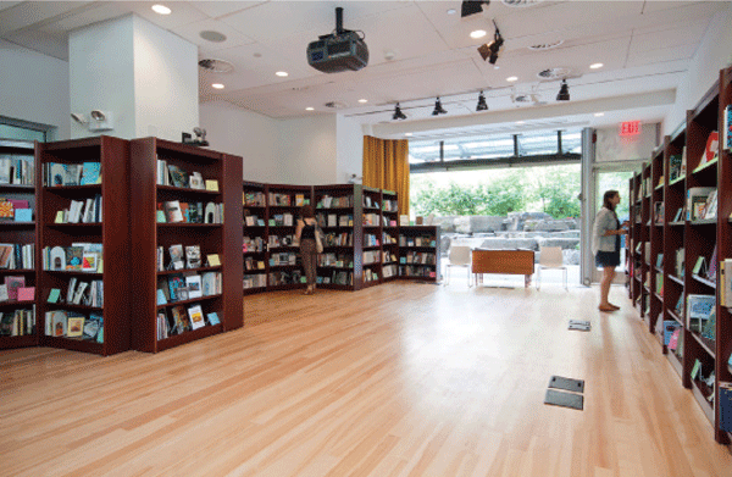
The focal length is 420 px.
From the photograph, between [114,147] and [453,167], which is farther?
[453,167]

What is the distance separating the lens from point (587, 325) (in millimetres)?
5305

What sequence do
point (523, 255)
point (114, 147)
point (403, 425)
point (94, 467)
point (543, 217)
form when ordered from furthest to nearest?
point (543, 217), point (523, 255), point (114, 147), point (403, 425), point (94, 467)

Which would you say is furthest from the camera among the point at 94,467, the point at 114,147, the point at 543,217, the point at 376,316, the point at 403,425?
the point at 543,217

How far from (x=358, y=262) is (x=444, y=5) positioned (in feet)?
16.6

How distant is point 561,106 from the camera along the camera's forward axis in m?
8.44

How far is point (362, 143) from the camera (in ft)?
33.2

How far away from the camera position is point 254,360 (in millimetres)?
3969

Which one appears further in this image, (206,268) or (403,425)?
(206,268)

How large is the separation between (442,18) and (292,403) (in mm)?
4338

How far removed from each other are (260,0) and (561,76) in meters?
4.88

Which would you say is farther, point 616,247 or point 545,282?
point 545,282

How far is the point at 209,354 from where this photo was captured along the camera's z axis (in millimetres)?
4184

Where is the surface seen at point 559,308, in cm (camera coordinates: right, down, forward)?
(298, 107, 652)

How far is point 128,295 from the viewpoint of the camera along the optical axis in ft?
14.4

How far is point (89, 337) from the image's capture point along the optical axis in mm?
4332

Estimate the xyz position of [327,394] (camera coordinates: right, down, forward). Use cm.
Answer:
(-29, 116, 314)

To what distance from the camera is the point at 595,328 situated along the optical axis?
517cm

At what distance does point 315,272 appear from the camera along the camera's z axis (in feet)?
26.2

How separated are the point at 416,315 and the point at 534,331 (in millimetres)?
1609

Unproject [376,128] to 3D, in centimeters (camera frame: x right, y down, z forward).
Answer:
(25, -266, 1026)

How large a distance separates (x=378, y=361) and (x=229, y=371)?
1325 millimetres

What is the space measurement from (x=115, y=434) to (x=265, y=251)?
5682mm
